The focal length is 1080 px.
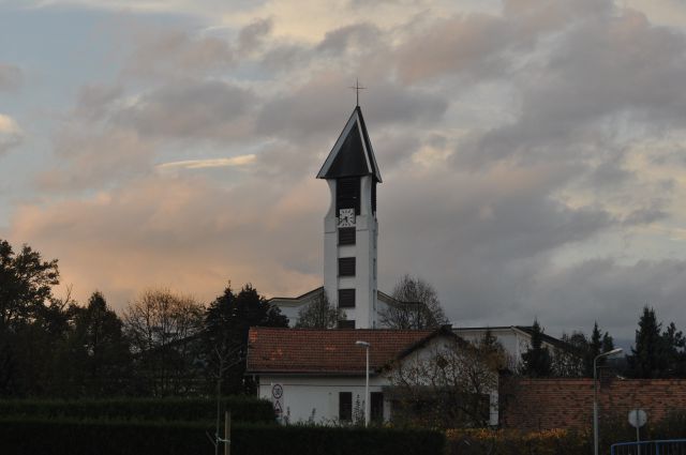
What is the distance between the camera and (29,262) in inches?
2798

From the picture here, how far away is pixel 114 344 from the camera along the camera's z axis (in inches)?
2360

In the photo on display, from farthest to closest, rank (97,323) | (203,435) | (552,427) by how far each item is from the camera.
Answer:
(97,323), (552,427), (203,435)

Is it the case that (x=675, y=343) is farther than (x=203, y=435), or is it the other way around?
(x=675, y=343)

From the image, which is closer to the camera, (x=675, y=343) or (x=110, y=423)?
(x=110, y=423)

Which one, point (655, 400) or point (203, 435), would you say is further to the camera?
point (655, 400)

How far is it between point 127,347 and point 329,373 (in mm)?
15135

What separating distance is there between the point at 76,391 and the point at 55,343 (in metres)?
5.47

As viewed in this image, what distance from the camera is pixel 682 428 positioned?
3781 centimetres

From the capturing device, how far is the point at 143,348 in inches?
2544

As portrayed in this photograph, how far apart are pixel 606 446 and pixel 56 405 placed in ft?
62.9

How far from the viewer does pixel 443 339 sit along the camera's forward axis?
163 ft

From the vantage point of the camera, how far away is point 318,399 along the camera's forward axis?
5100 cm

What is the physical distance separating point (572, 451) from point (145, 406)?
50.3 feet

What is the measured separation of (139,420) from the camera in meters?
34.6

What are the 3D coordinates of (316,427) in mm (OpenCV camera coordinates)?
(-823, 6281, 33875)

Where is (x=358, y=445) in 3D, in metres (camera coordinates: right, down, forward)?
(0.48, 6.82, 33.72)

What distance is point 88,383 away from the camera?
5866 cm

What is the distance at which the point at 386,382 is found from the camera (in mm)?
50531

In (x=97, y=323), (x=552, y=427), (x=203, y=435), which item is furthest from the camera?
(x=97, y=323)

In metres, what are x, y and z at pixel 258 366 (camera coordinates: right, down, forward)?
(-3.96, 6.56, 50.91)

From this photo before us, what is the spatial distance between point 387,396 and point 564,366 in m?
33.6

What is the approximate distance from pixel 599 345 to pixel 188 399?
43.9m
